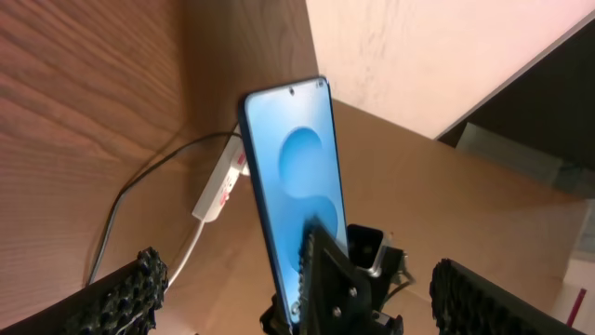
Query: How far forward along the gripper's pointing direction does the phone at column 285, row 112 sit relative to the gripper's fingertips?
Result: It's 4.1 inches.
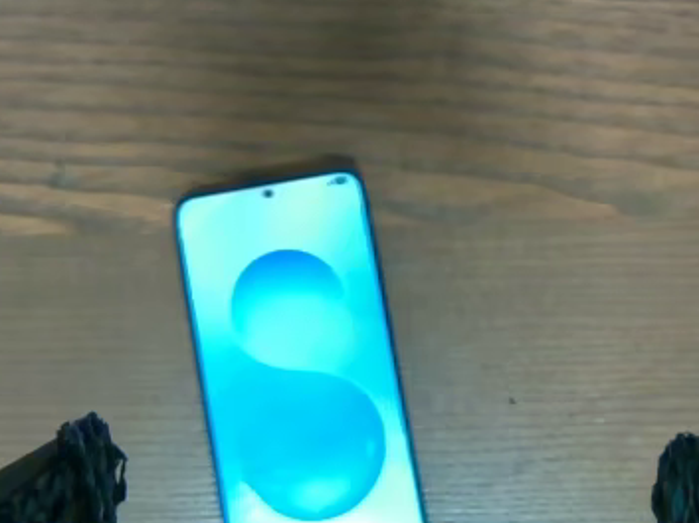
Query: How far forward along the gripper's pointing direction does the phone at column 274, row 232 sit relative to the gripper's fingertips?
Result: It's 6.0 inches.
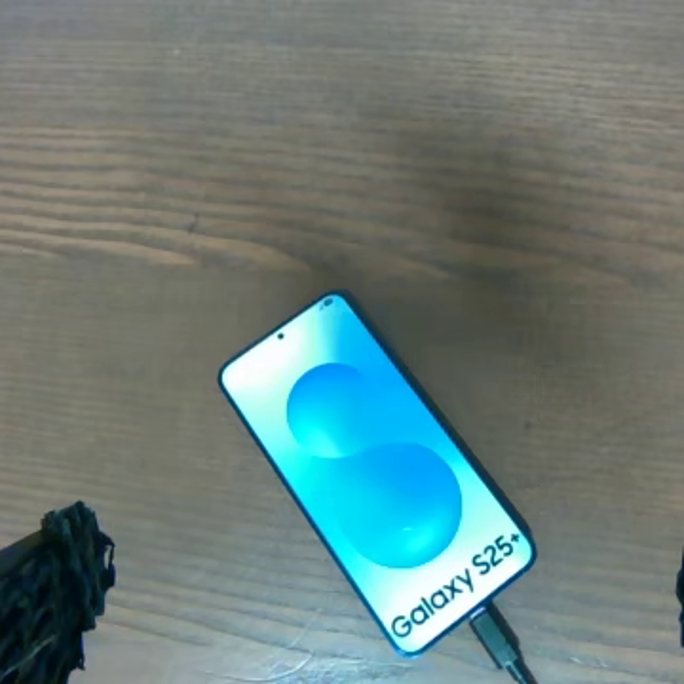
Query: How far forward along the gripper's pointing direction does the thin connector at column 491, row 627 sit relative to the gripper's fingertips?
Result: It's 4.4 inches.
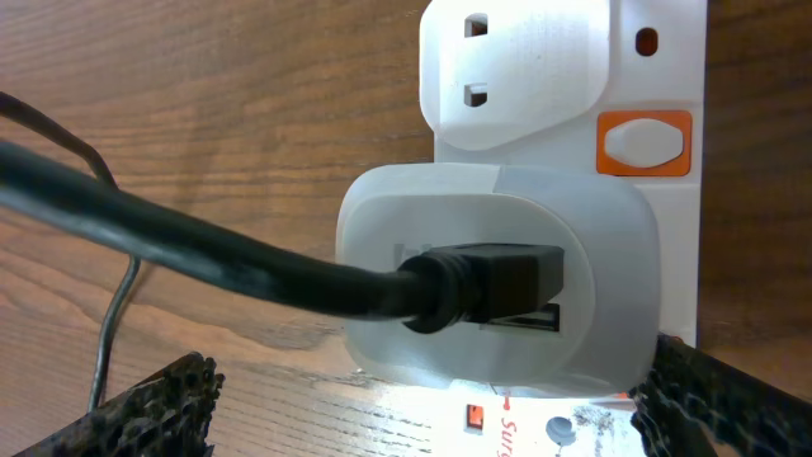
Query: How far forward along the gripper's pointing direction does the white adapter at column 562, row 81 sit relative to the gripper's fingertips?
Result: It's 1.3 inches.
